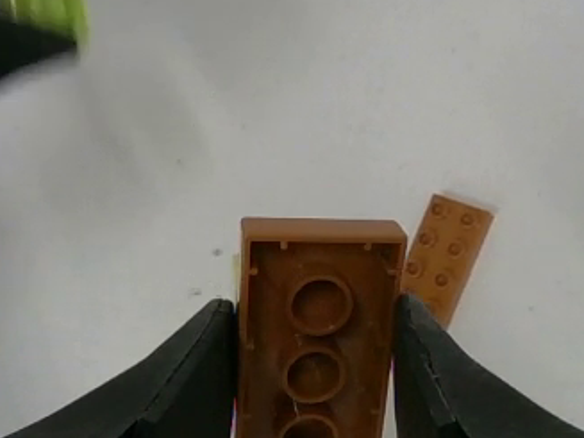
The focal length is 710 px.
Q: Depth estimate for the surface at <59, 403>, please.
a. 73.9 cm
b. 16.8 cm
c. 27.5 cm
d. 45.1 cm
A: d. 45.1 cm
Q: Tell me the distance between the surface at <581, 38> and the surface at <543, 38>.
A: 1.9 cm
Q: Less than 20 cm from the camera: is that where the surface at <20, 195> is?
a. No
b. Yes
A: a. No
